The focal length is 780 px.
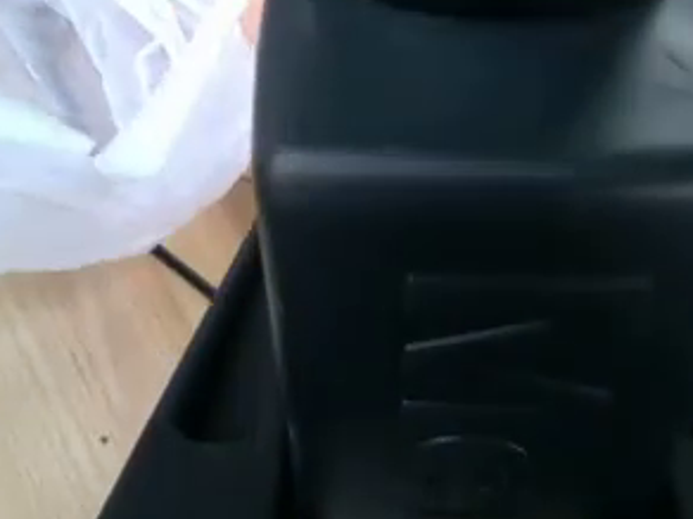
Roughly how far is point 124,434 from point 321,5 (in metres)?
0.233

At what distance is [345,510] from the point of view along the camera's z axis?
0.081m

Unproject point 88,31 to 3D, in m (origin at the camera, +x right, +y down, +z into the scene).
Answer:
(-0.122, -0.109, 0.372)

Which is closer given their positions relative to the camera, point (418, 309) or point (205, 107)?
point (418, 309)

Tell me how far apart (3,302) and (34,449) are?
54 mm

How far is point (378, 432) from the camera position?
7.1 centimetres

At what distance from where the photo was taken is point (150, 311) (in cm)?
32.4

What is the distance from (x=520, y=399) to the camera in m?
0.067

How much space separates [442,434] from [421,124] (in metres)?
0.031

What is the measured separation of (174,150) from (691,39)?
9.36 inches

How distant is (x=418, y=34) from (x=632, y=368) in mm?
32

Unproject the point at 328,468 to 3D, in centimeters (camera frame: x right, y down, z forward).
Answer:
(-0.2, 2.0, 7.6)

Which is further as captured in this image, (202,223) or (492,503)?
(202,223)

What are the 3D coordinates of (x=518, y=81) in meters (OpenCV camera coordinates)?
(0.013, -0.013, 0.055)

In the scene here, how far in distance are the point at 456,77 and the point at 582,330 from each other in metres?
0.022

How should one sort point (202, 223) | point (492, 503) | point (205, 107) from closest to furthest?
1. point (492, 503)
2. point (205, 107)
3. point (202, 223)

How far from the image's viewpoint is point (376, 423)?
0.070 metres

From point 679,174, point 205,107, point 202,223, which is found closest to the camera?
point 679,174

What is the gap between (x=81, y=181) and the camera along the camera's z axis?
0.234m

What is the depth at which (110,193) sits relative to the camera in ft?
0.821

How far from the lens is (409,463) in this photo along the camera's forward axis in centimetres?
7.5

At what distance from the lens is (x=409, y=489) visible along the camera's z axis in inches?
3.08

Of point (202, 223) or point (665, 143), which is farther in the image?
point (202, 223)
